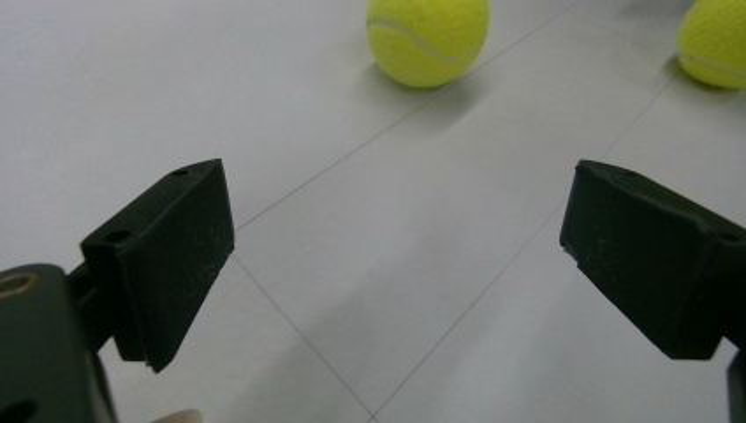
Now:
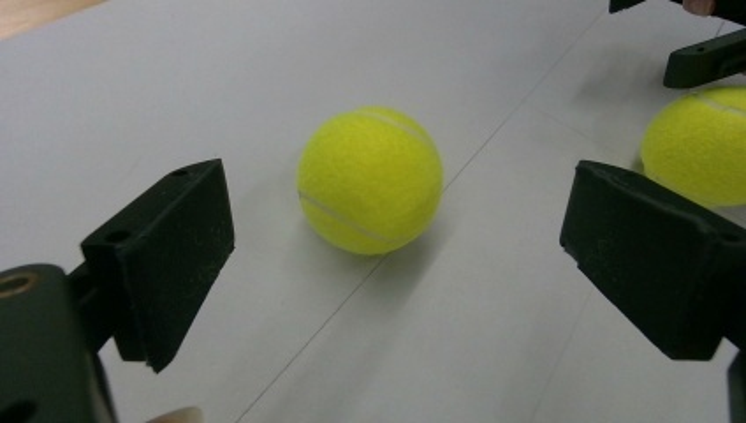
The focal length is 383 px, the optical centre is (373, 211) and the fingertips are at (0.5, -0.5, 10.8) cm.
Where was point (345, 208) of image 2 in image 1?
[407, 18]
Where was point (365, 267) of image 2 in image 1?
[415, 103]
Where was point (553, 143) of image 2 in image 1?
[591, 40]
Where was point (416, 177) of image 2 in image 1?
out of view
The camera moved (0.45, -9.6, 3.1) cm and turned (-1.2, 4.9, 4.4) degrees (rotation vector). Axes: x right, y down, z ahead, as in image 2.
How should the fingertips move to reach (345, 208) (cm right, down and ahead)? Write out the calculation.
Same point in image 1: (407, 18)
Lens distortion: small
With the camera's turn undone = (407, 18) rotated by (1.2, -4.9, -4.4) degrees = (359, 7)
Disparity in y = 7 - 208 = -201 px
Pixels from centre = 7 - 211 = -204 px
Depth = (focal length · move down - pixels from centre · move ahead) / disparity = (383 · (-9.6) - (-204) · 3.1) / (-201) = (-3676.8 - (-632.4)) / (-201) = -3044.4 / (-201) = 15.1 cm
Right of the camera = (x - centre x) · depth / focal length = (345 - 373) · 15.1 / 383 = -1.1 cm
Down from the camera = (y - centre y) · depth / focal length = (208 - 211) · 15.1 / 383 = -0.1 cm
Offset = (right, down, depth) - fingertips = (-1.1, -0.1, 15.1) - (0.5, -0.5, 10.8) = (-1.6, 0.4, 4.3) cm
Is that point where the fingertips would close? no
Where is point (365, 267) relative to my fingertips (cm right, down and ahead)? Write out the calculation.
Same point in image 1: (415, 103)
Lens distortion: small
With the camera's turn undone = (415, 103) rotated by (1.2, -4.9, -4.4) degrees = (374, 93)
Disparity in y = 93 - 267 = -174 px
Pixels from centre = 93 - 211 = -118 px
Depth = (focal length · move down - pixels from centre · move ahead) / disparity = (383 · (-9.6) - (-118) · 3.1) / (-174) = (-3676.8 - (-365.8)) / (-174) = -3311 / (-174) = 19.0 cm
Right of the camera = (x - centre x) · depth / focal length = (365 - 373) · 19.0 / 383 = -0.4 cm
Down from the camera = (y - centre y) · depth / focal length = (267 - 211) · 19.0 / 383 = 2.8 cm
Offset = (right, down, depth) - fingertips = (-0.4, 2.8, 19.0) - (0.5, -0.5, 10.8) = (-0.9, 3.3, 8.2) cm
Is that point where the fingertips would close? no
